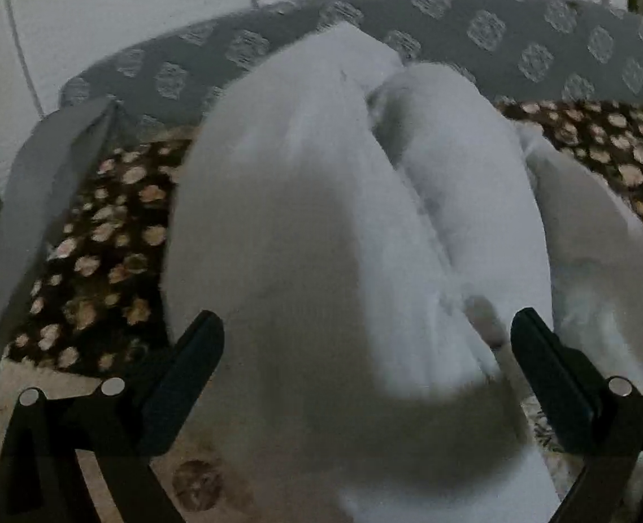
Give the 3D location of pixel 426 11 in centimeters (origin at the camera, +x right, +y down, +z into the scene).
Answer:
(17.1, -42.5, 46.5)

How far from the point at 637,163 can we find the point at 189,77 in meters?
0.847

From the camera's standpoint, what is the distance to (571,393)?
63 mm

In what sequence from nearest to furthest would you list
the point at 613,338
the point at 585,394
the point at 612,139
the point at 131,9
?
the point at 585,394, the point at 613,338, the point at 612,139, the point at 131,9

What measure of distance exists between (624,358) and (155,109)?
2.675ft

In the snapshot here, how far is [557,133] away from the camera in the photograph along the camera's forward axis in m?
0.469

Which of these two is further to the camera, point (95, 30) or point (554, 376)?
point (95, 30)

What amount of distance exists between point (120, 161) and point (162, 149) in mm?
94

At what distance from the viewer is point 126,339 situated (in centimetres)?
34.7

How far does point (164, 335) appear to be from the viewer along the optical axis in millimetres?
349

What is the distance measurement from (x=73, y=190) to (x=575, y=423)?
69.6cm

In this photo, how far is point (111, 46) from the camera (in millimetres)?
746

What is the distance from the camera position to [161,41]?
0.529 metres

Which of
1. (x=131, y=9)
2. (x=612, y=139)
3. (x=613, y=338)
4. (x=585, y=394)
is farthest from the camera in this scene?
(x=131, y=9)

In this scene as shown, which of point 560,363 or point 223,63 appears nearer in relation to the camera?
point 560,363

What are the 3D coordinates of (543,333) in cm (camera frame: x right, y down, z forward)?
(6.2, 2.3, 8.4)

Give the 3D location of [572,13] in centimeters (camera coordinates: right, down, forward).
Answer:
(49.5, -48.9, 43.1)

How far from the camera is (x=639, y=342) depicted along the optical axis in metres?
0.160

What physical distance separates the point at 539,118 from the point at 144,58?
0.762 metres

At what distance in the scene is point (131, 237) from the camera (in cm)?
45.1

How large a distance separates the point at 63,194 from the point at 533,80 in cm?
87.1

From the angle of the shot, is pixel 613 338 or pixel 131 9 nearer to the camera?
pixel 613 338

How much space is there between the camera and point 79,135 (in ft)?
1.661
